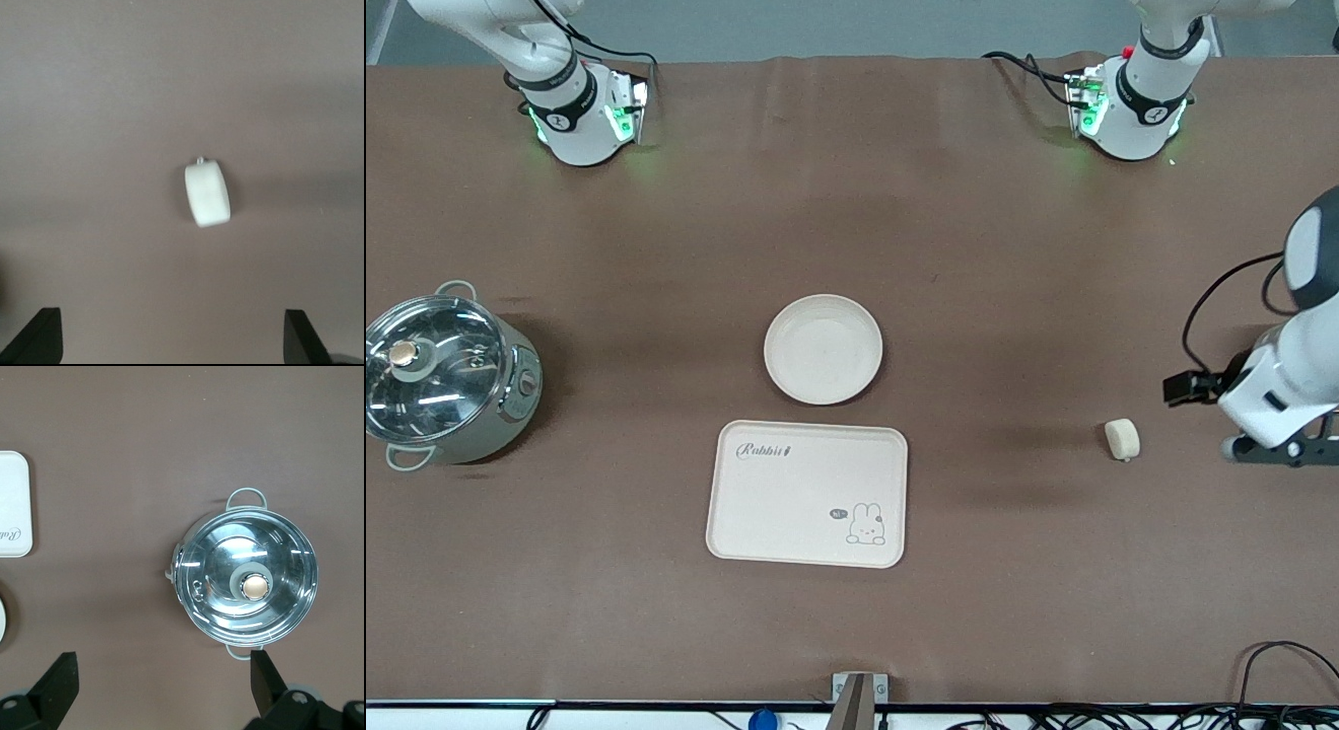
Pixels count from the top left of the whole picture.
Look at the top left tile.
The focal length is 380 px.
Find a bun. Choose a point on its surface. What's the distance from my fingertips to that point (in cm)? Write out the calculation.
Where the fingertips would meet: at (172, 331), depth ~ 16.4 cm
Bun: at (207, 194), depth ~ 36.0 cm
Ahead = object depth - fingertip depth = 36.0 - 16.4 = 19.6 cm
Right of the fingertips ~ 2.1 cm
Down from the fingertips ~ -5.7 cm
Straight-line distance = sqrt(ahead**2 + right**2 + down**2) = sqrt(19.6**2 + 2.1**2 + (-5.7)**2) = 20.5 cm
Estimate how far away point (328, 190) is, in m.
0.393
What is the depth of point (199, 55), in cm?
36.1
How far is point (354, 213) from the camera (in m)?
0.399
